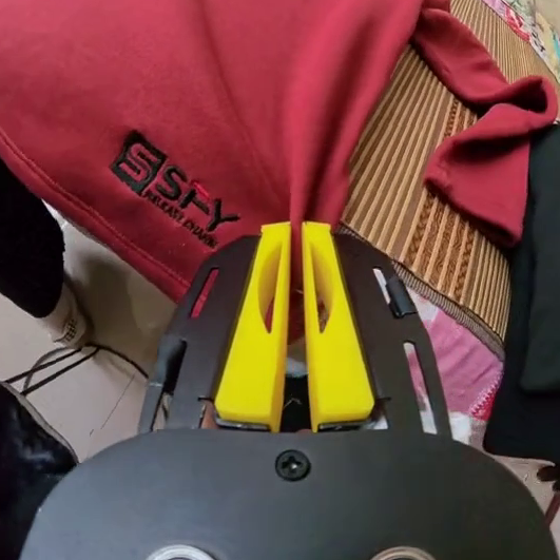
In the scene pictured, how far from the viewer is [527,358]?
0.637 ft

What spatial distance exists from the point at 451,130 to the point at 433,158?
3.45 inches

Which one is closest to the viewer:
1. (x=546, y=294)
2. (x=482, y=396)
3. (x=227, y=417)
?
(x=227, y=417)

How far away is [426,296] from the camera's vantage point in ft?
0.75

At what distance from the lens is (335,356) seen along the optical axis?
0.241 ft

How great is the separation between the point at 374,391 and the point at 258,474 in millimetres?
33

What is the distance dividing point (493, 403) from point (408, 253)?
20.6 cm

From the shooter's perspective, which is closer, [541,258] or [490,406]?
[541,258]

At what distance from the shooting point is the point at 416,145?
0.822 feet

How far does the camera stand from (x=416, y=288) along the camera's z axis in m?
0.23

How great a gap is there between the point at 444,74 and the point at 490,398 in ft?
1.26

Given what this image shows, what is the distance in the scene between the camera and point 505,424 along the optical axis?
231mm

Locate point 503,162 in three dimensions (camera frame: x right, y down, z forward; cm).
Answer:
(23.6, -11.5, 23.7)

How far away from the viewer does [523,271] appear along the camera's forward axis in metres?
0.23

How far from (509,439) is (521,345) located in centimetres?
10.3

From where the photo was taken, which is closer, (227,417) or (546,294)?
(227,417)

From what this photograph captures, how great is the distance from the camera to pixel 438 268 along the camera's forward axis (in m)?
0.23

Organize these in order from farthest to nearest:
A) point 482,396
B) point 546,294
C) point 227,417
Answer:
point 482,396, point 546,294, point 227,417

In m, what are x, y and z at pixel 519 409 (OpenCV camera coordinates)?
(0.226, 0.135, 0.215)

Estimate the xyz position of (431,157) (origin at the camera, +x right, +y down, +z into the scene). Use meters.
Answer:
(0.143, -0.111, 0.237)

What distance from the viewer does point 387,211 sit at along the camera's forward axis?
0.23 meters

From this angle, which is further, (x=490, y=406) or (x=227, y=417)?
(x=490, y=406)

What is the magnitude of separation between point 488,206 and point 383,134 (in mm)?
128
